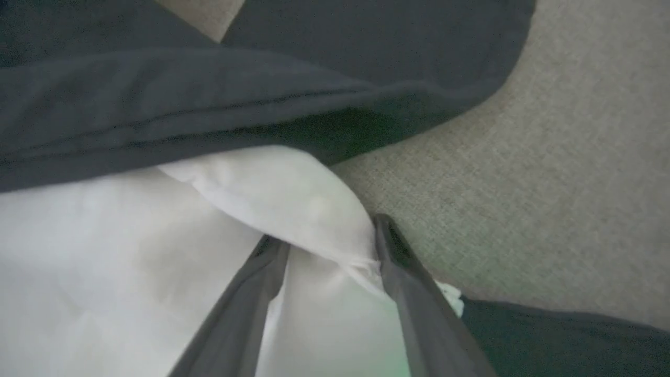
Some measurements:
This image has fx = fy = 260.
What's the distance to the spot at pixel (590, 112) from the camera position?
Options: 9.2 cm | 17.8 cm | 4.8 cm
9.2 cm
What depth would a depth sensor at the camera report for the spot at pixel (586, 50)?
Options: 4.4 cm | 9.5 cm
9.5 cm
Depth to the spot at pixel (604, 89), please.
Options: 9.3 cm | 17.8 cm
9.3 cm
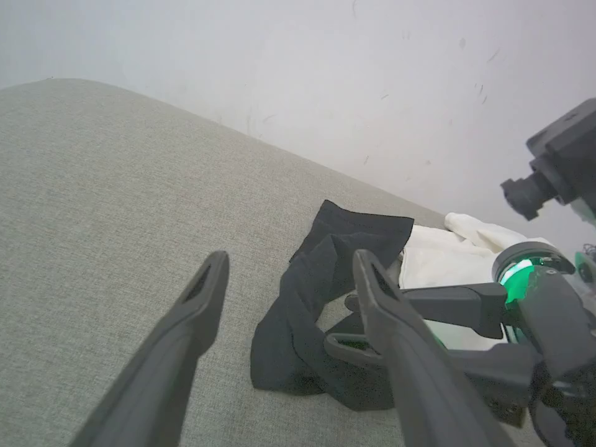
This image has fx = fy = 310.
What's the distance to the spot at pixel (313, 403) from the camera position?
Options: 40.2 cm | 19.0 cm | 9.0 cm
19.0 cm
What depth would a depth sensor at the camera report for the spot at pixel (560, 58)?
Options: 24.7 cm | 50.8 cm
50.8 cm
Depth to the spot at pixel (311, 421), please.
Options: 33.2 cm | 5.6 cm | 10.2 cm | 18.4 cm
18.4 cm
